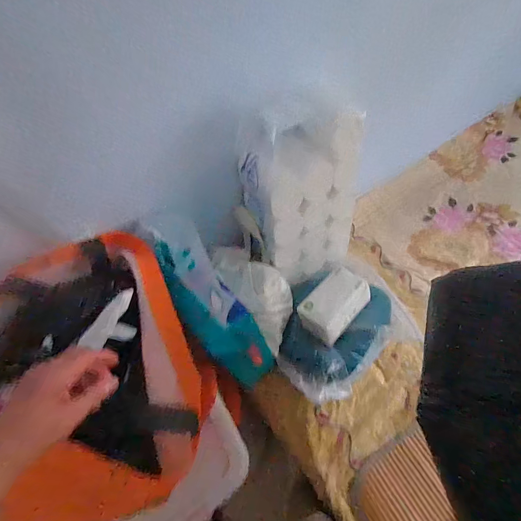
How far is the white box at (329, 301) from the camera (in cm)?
78.1
